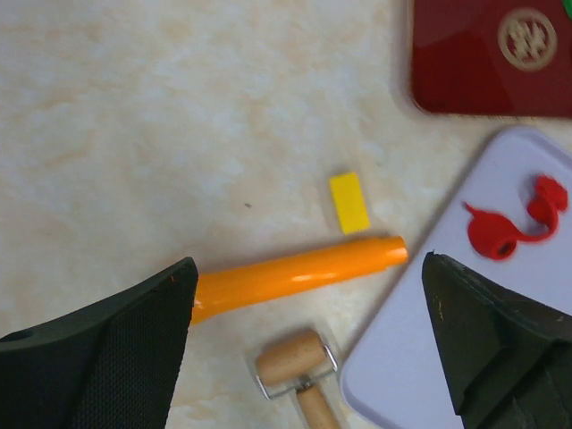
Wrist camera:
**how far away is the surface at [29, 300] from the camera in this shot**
About 369 millimeters

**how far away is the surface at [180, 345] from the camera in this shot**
About 128 millimeters

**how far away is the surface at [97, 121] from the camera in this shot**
About 366 millimeters

